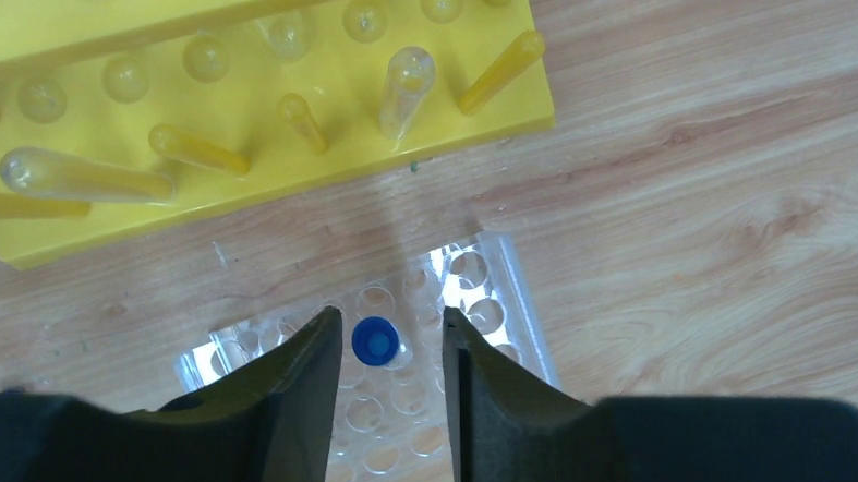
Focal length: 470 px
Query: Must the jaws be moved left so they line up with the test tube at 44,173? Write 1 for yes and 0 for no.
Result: 1
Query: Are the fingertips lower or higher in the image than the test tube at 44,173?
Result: lower
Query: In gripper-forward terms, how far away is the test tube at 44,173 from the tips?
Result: ~0.7 cm
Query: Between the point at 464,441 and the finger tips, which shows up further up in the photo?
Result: the finger tips
